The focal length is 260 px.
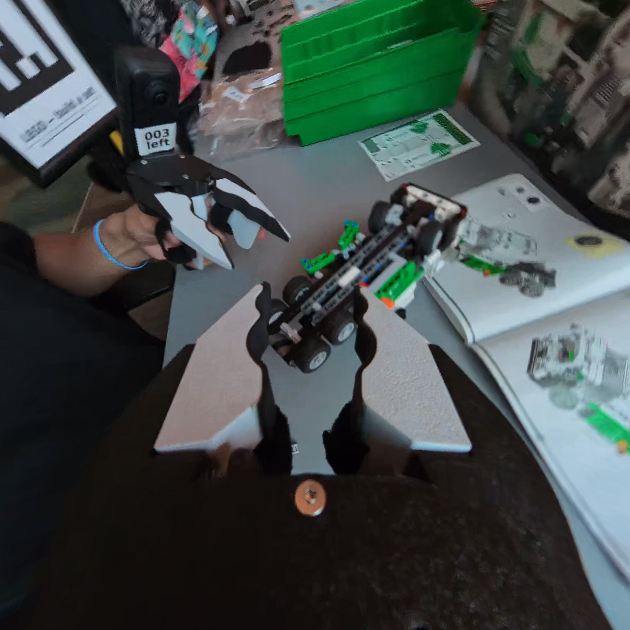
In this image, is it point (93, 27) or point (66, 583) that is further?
point (93, 27)

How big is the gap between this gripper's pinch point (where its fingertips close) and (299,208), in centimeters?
30.3

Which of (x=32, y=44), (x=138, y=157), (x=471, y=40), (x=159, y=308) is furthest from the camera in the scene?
(x=159, y=308)

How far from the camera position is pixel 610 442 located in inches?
8.19

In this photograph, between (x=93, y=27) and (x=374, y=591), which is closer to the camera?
(x=374, y=591)

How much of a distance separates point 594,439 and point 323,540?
0.28 m

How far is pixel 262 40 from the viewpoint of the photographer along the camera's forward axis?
2.535 feet

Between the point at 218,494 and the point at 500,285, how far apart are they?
31.1 centimetres

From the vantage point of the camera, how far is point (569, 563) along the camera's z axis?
4.5cm

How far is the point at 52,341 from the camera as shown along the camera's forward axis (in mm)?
268

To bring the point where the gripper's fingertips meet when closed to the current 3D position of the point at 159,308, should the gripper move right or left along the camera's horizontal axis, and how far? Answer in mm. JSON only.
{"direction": "left", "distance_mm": 813}

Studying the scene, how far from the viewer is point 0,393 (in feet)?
0.74

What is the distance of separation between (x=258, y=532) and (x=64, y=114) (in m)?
0.72

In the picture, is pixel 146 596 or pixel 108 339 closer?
pixel 146 596

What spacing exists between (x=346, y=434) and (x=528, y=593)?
0.23 m

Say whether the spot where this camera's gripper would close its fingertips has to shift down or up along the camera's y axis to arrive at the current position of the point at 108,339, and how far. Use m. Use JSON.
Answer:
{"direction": "down", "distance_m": 0.045}

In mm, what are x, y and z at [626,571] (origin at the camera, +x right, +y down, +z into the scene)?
(209, 172, 177)

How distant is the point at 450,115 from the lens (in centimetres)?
43.2

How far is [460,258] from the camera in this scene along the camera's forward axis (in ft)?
1.01

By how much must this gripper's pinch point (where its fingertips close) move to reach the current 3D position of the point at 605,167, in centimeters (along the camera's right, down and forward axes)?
(29.5, -13.4, 11.5)

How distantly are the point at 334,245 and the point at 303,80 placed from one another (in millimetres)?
249

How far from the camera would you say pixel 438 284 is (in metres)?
0.29

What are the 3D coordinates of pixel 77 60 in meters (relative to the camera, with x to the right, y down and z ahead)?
(-0.416, -0.447, 0.463)

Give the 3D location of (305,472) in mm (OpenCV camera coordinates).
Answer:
(-9, 148, 249)

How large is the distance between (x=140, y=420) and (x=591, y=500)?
0.998 ft

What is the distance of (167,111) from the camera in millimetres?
240

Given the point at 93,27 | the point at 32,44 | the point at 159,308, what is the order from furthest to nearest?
the point at 159,308
the point at 93,27
the point at 32,44
